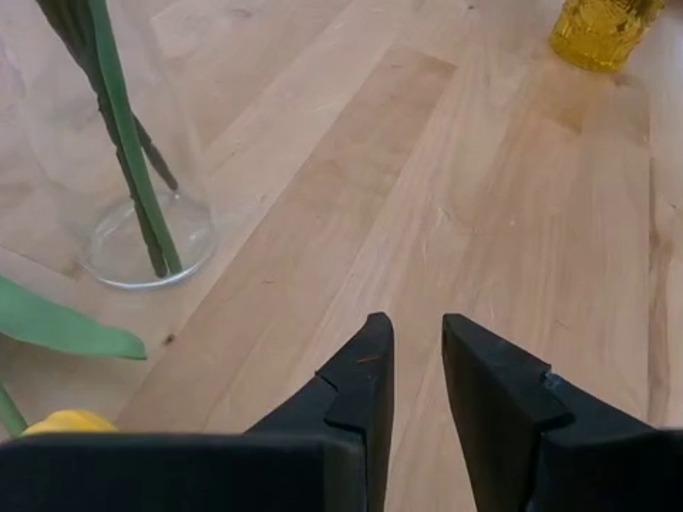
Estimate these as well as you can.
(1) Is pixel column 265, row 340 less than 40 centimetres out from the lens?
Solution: Yes.
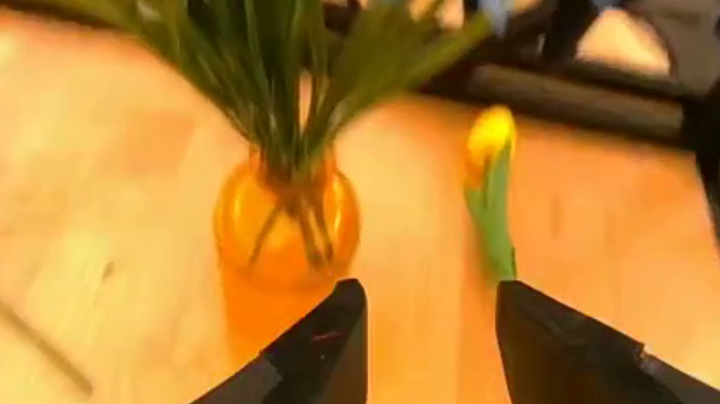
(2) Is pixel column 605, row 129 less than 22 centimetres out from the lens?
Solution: No.
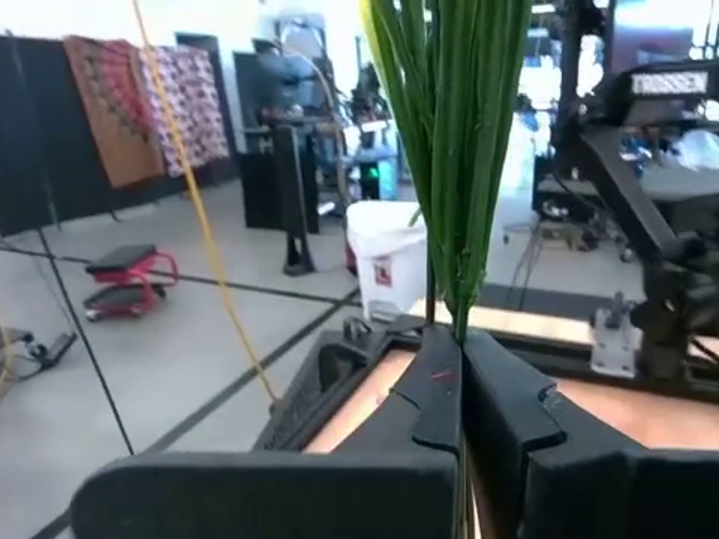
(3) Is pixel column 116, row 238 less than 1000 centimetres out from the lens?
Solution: Yes.
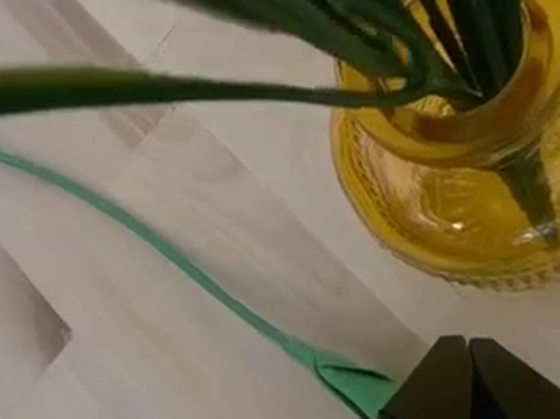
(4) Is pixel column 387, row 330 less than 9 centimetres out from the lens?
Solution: No.
